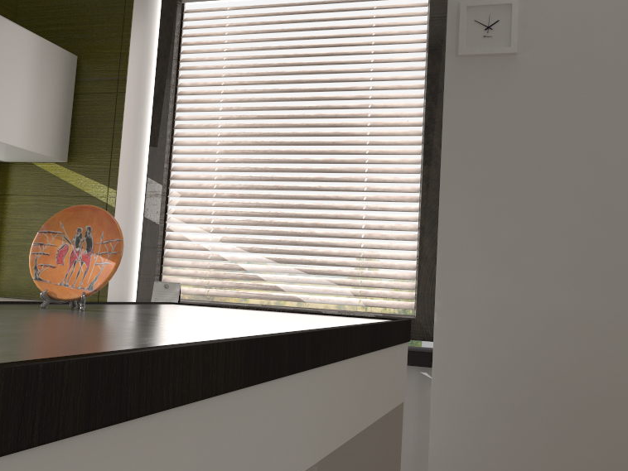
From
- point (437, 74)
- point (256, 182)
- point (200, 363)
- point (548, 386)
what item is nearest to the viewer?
point (200, 363)

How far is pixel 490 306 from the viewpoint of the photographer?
2263mm

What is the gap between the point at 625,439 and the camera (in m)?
2.12

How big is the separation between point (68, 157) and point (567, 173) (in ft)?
6.13

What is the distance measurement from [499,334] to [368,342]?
100 centimetres

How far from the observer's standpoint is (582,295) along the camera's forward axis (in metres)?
2.19

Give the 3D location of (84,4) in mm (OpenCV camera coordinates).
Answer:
(-929, -937, 2936)

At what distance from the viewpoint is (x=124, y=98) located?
2.84 meters

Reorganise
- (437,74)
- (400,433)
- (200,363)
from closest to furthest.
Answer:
1. (200,363)
2. (400,433)
3. (437,74)

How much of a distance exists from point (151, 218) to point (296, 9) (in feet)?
36.0

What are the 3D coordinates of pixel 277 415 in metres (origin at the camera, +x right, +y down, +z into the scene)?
(-0.05, 0.22, 0.92)

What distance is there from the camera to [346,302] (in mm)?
2707

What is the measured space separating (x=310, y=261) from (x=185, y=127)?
0.77 metres

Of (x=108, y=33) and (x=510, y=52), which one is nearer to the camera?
(x=510, y=52)

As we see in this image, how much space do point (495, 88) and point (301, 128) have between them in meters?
10.9

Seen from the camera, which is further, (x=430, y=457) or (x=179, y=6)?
(x=179, y=6)

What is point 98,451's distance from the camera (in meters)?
0.55

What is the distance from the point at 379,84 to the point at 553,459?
12.5 metres

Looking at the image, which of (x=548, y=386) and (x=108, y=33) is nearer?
(x=548, y=386)

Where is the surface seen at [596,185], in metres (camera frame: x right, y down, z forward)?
(0.84, -0.15, 2.20)

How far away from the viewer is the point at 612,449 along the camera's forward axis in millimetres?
2131

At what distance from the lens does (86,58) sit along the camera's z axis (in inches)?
115

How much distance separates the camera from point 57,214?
1.36 metres
